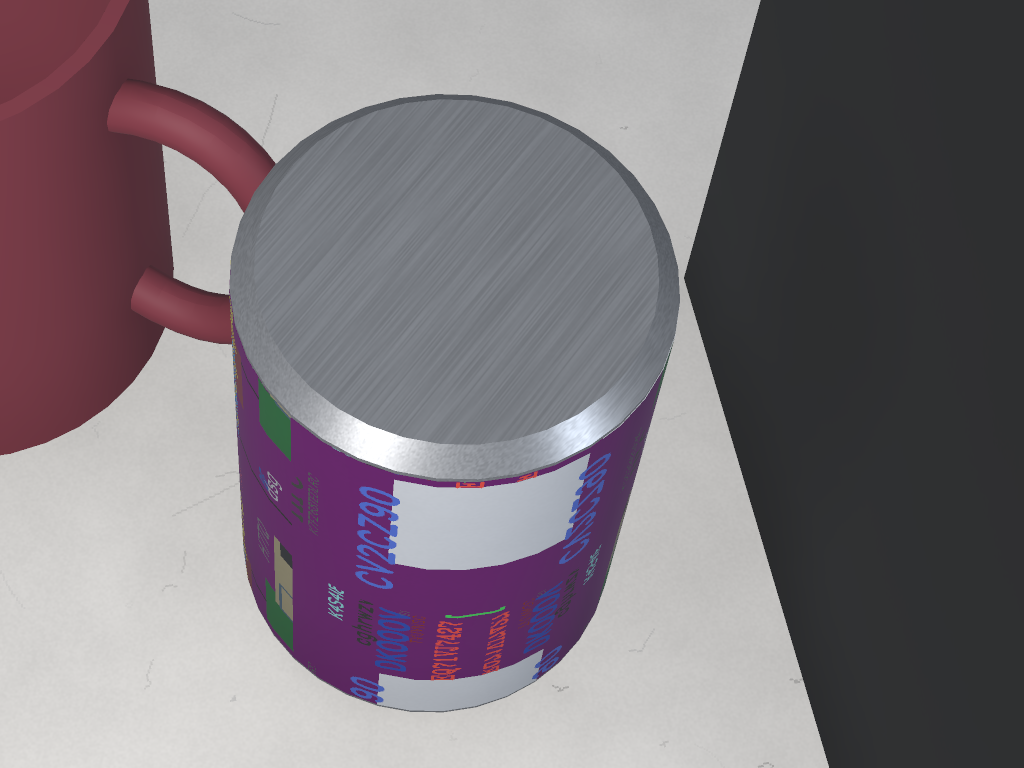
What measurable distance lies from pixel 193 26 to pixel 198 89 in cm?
1.8

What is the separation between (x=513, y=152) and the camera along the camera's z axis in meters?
0.384

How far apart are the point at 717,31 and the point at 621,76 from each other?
27 mm

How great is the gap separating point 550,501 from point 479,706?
0.092 metres

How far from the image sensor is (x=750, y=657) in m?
0.462

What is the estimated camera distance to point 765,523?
470 mm

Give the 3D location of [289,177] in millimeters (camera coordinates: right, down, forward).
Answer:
(-37, -34, 378)

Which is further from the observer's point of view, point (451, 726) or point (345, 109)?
point (345, 109)

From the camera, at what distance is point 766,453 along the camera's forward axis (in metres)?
0.462

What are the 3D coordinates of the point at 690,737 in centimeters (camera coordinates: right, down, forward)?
(3.5, 7.0, 45.3)

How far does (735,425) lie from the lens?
0.481 meters

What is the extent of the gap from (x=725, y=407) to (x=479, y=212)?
12.5 centimetres

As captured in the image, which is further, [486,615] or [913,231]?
[486,615]

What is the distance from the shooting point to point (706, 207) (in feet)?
1.567

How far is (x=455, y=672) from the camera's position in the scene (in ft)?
1.408

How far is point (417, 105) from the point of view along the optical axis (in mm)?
387

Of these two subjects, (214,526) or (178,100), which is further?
(214,526)
